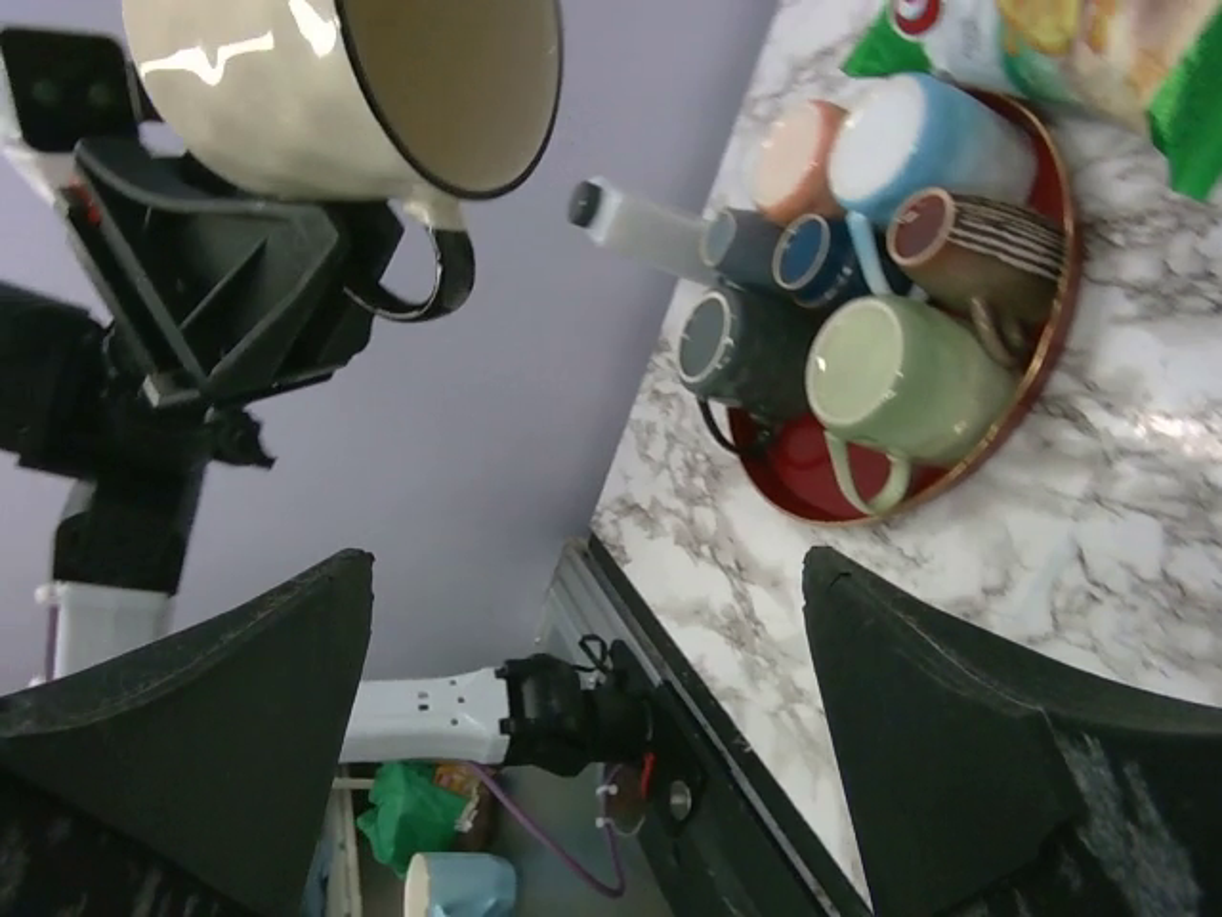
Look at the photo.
The physical width of the green mug comes out to 0.100 m.
Measured from the camera, the red tray is 0.575 m away.
The small white bottle and the handle at (898,486) differ in depth, and the closer of them is the handle.
